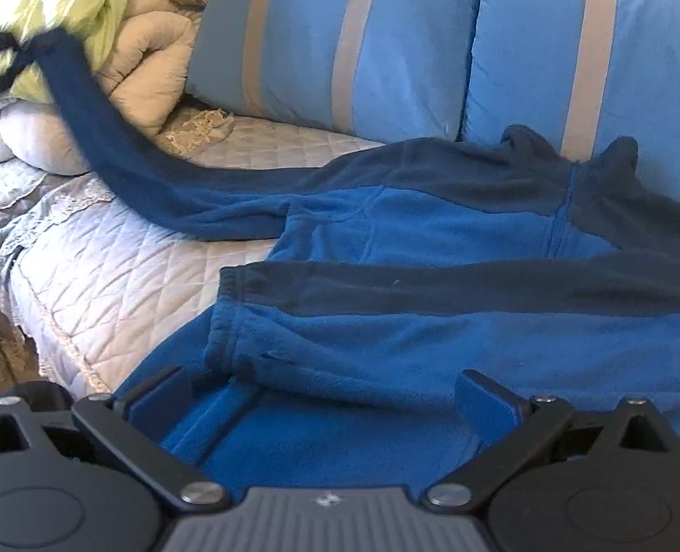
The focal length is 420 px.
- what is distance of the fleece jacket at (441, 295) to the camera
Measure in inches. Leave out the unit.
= 13.4
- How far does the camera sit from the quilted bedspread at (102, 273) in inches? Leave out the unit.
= 17.7
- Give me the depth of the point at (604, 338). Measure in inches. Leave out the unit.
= 10.9
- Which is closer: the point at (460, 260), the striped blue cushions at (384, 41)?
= point at (460, 260)
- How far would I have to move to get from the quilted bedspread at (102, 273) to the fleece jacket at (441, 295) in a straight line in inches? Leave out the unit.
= 15.3
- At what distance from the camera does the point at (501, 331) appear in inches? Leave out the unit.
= 11.4
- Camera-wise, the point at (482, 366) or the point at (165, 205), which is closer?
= point at (482, 366)
